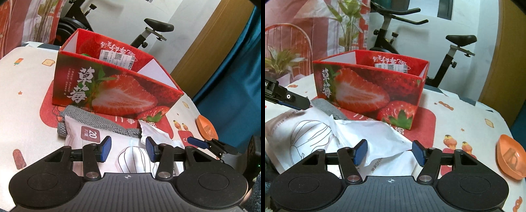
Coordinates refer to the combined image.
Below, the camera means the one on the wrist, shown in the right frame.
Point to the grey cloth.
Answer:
[329, 109]

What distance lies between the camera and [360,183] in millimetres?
54

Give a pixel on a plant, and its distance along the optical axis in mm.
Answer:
[349, 24], 614 mm

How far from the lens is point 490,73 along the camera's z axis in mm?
470

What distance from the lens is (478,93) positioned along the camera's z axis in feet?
2.081

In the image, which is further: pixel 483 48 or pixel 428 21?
pixel 428 21

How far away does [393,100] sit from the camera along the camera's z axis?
25.4 cm

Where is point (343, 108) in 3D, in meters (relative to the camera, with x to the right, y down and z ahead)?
(-0.130, -0.016, 0.324)

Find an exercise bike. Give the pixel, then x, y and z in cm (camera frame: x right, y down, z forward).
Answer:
(382, 37), at (-6.5, -65.0, 89.4)

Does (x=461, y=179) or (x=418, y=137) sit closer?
(x=461, y=179)

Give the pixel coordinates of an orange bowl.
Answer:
[511,161]

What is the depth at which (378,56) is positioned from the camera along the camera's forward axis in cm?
43.0

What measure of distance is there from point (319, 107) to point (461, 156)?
31.1 cm

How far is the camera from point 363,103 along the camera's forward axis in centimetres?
28.8

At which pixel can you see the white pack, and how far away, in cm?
(313, 135), 17.2 cm

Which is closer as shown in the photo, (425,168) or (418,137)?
(425,168)

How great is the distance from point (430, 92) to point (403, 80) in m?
0.295

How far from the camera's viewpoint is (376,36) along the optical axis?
0.986 meters

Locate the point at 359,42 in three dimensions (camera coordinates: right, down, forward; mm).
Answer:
(-228, -535, 780)

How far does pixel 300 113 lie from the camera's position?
200mm

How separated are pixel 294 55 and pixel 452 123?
2.311 feet

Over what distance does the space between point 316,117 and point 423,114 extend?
0.275 m
